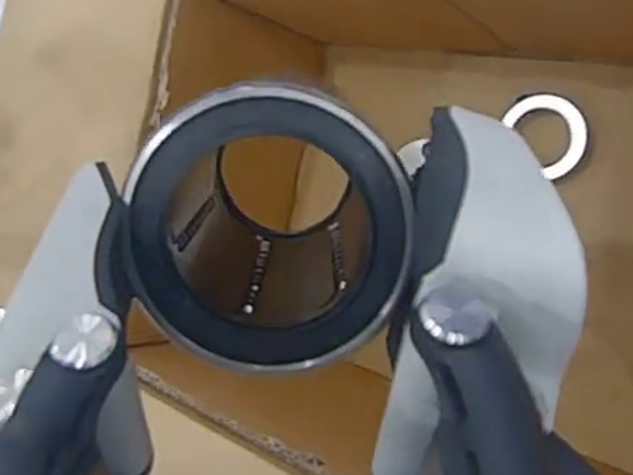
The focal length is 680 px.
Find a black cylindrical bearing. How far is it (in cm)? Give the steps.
Pixel: (253, 296)
Opposite edges: (267, 84), (267, 371)
Apparent span = 371 - 84 = 287 px
Real span ≈ 4.9 cm
Distance = focal length · real span / apparent span = 680 · 4.9 / 287 = 11.6 cm
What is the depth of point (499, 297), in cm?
8.5
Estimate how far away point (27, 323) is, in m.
0.094
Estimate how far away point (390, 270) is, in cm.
11.2
